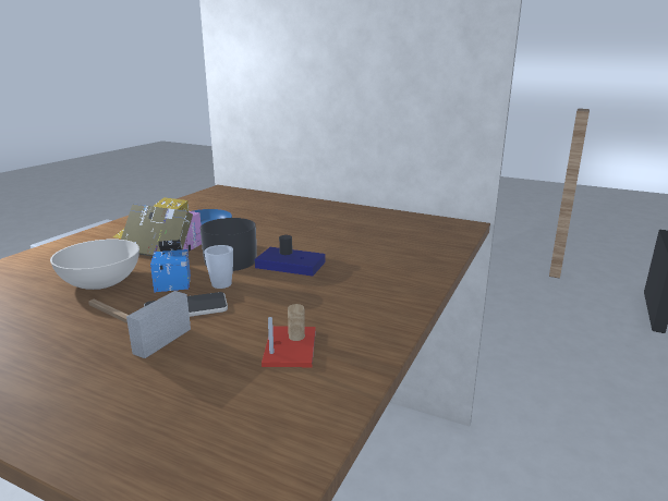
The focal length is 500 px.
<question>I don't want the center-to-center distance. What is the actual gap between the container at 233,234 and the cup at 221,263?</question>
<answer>About 0.033 metres.</answer>
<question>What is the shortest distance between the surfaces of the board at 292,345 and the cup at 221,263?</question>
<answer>About 0.195 metres.</answer>
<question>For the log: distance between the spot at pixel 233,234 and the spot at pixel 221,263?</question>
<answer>About 0.093 metres.</answer>
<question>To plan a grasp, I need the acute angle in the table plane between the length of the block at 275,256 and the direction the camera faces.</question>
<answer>About 72 degrees.</answer>
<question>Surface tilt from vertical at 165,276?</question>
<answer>About 0 degrees.</answer>
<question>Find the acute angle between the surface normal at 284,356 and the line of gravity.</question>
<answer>About 1 degree.</answer>
